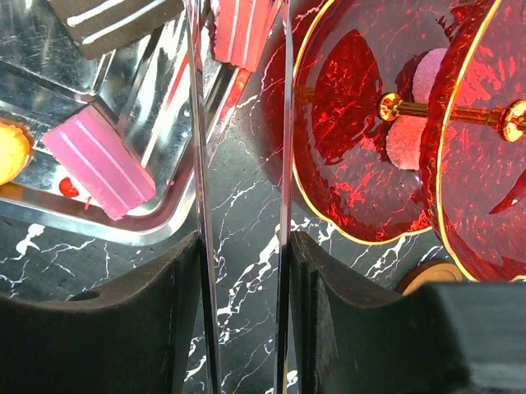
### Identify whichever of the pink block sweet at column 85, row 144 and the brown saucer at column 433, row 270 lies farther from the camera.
brown saucer

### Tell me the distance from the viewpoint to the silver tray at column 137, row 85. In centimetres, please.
21.4

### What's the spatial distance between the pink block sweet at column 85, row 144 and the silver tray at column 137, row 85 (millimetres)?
54

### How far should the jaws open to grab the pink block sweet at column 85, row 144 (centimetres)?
3.4

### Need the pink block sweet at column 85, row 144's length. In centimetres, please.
6.4

